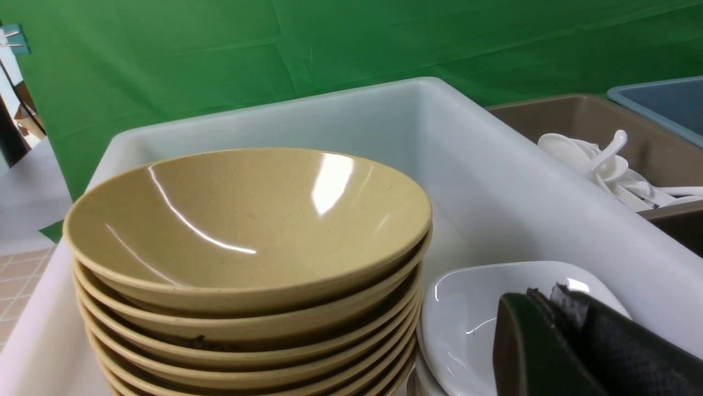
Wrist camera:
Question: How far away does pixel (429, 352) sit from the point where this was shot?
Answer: 29.3 cm

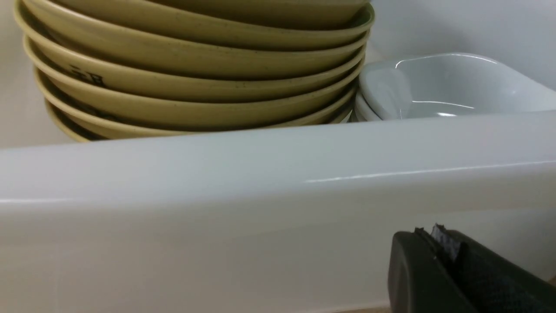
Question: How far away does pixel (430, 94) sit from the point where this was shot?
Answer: 25.5 cm

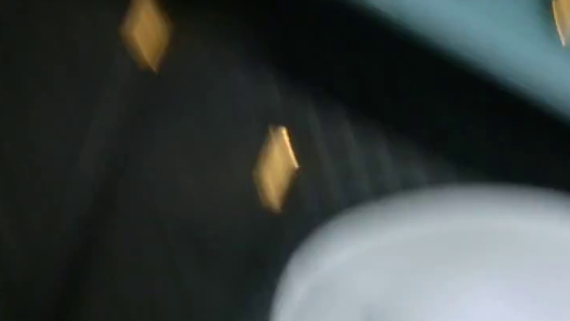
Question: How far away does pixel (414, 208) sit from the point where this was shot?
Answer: 22.8 cm

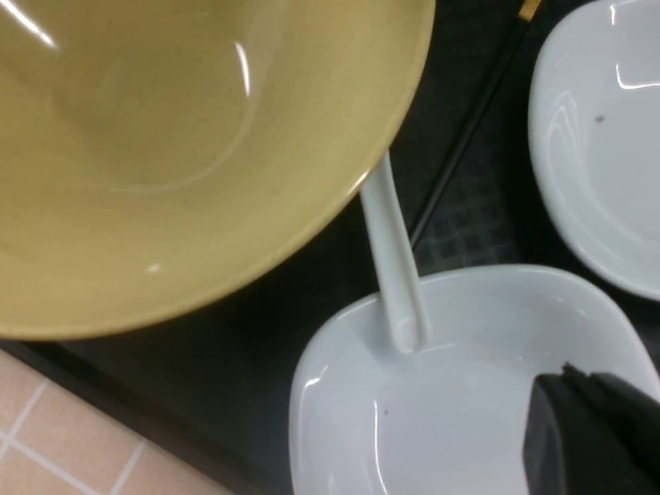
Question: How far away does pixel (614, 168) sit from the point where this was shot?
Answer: 25.2 cm

